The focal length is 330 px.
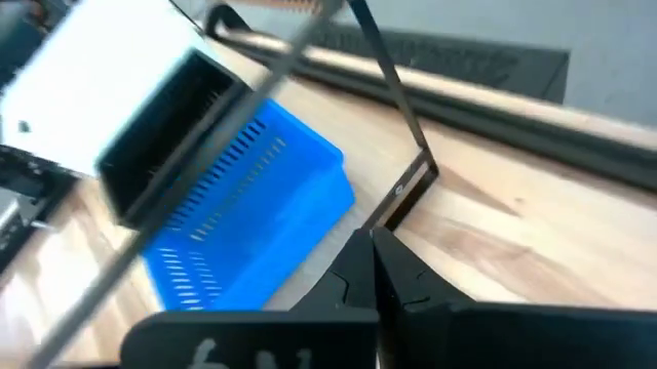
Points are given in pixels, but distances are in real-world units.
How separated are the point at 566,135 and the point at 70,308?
0.60m

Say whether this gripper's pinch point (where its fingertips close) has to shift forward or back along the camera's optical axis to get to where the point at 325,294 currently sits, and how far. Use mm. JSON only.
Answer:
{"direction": "back", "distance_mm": 47}

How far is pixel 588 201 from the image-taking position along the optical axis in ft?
0.71

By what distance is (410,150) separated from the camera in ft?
0.90

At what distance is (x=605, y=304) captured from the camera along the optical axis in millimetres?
192

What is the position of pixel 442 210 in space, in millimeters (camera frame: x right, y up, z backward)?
(86, -19, -258)

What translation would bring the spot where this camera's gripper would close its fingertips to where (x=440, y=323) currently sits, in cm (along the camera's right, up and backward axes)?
(0.6, -0.2, 6.0)

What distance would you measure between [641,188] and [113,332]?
0.52 metres

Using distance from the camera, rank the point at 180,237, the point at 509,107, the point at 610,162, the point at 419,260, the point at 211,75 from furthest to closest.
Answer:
the point at 211,75 → the point at 180,237 → the point at 509,107 → the point at 610,162 → the point at 419,260

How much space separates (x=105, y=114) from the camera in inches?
12.58

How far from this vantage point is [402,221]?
26.9 cm

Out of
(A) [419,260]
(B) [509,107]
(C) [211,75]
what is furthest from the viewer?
(C) [211,75]

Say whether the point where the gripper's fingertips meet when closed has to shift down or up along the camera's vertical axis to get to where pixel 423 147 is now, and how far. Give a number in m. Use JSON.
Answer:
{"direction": "up", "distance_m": 0.047}

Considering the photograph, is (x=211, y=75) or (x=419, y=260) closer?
(x=419, y=260)

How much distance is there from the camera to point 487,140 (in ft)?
0.86

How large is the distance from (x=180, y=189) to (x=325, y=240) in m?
0.16

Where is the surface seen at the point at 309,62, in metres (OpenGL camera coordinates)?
(-0.027, 0.147, -0.390)

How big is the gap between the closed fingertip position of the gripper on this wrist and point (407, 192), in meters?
0.15

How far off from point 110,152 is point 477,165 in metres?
0.35

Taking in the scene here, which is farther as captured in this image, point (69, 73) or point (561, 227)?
point (69, 73)

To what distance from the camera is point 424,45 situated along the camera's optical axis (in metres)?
0.70

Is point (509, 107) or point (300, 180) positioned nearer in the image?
point (509, 107)

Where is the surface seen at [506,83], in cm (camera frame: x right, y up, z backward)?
(30.3, 18.0, -57.4)

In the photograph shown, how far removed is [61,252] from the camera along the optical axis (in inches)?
20.49

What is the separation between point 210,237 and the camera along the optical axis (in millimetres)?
311

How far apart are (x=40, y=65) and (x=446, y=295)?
1.539 feet

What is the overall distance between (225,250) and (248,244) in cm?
2.3
